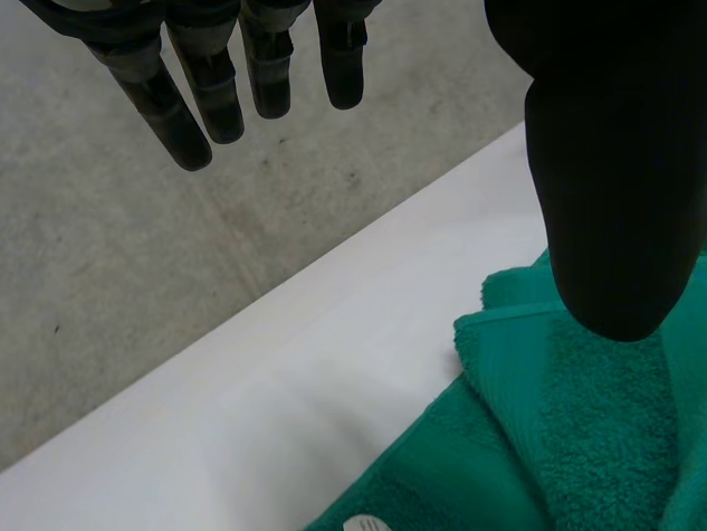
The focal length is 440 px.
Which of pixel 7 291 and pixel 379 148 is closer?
pixel 7 291

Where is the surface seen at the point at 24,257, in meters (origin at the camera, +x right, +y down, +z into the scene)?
(-0.331, -0.008, 0.438)

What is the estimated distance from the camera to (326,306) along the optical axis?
0.463m

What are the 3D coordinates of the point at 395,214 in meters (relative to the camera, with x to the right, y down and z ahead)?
(0.062, -0.076, 0.648)

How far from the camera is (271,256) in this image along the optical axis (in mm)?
593

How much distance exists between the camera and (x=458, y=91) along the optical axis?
73.2 centimetres

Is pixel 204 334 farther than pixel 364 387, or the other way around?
pixel 204 334

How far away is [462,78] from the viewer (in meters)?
0.733

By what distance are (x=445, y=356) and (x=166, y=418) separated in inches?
10.63

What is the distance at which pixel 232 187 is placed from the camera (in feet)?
1.800

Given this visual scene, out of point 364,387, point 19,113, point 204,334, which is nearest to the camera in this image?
point 364,387

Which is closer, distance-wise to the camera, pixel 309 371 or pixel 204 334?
pixel 309 371

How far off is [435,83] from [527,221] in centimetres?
38.0

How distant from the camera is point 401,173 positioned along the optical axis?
0.695 m

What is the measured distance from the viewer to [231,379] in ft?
1.359

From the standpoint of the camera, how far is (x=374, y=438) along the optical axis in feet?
0.863

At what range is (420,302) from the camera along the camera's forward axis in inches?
15.06

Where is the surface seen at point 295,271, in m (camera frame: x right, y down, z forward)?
(-0.081, 0.008, 0.613)

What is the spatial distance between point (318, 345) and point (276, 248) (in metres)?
0.231

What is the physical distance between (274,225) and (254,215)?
0.103ft

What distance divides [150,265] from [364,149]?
0.338 m

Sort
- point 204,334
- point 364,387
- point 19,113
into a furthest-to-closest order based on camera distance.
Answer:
point 204,334 > point 19,113 > point 364,387

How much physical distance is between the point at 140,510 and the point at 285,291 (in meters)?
0.301
